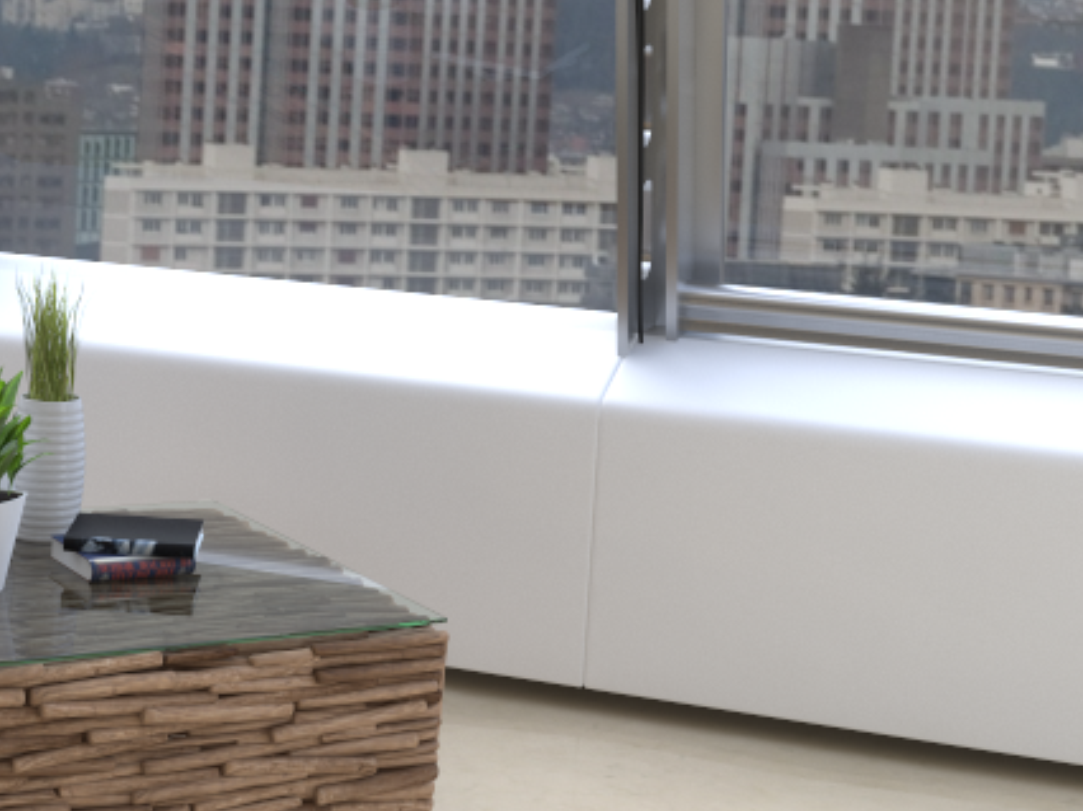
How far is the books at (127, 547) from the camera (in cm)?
381.9
